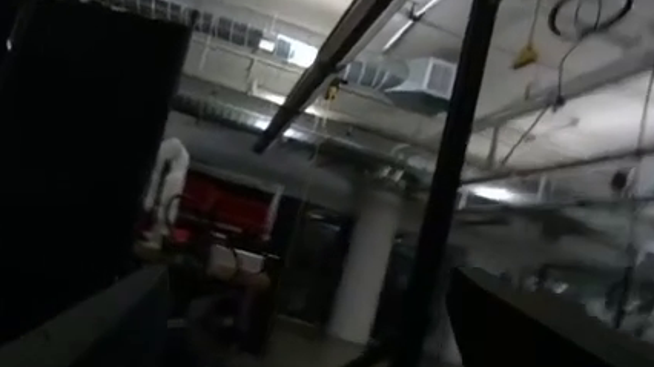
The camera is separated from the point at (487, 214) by 5.03 m.
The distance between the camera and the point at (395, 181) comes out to 5.28 m.
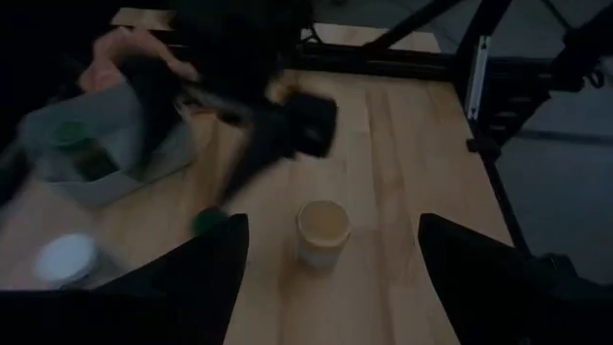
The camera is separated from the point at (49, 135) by 0.44 m.
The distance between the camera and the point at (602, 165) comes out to 1.67 m.
